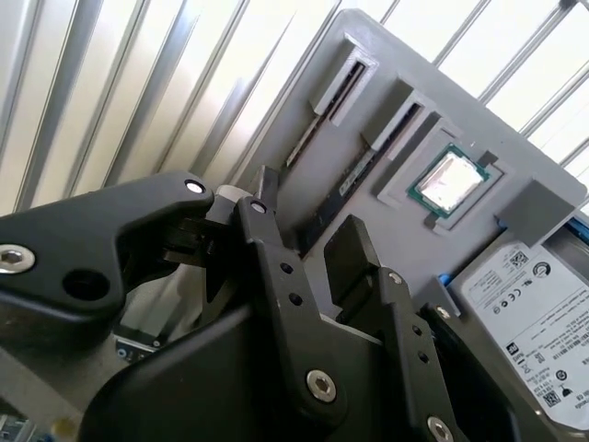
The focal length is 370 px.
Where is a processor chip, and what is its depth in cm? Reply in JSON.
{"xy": [453, 177], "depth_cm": 21.4}
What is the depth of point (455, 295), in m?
0.258
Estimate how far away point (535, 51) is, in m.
0.197
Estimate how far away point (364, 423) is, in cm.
6.6
